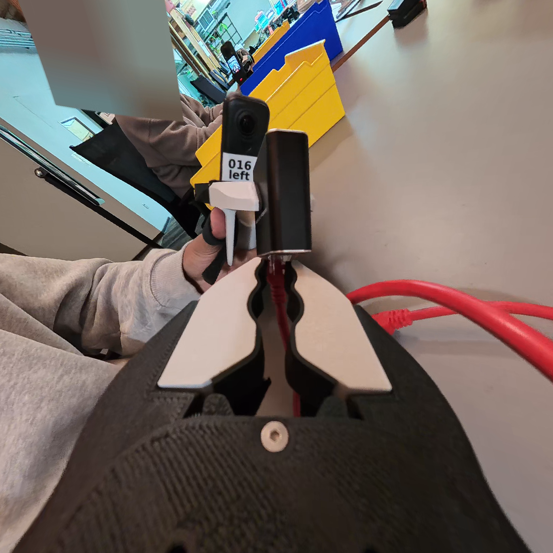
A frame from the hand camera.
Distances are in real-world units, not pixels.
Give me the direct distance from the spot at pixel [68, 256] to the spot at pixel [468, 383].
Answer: Roughly 5337 mm.
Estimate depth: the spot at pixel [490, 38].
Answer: Roughly 263 mm.
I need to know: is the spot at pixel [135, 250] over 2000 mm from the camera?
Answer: Yes.
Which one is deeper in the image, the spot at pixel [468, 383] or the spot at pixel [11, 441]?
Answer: The spot at pixel [11, 441].
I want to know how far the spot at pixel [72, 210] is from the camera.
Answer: Roughly 3609 mm.
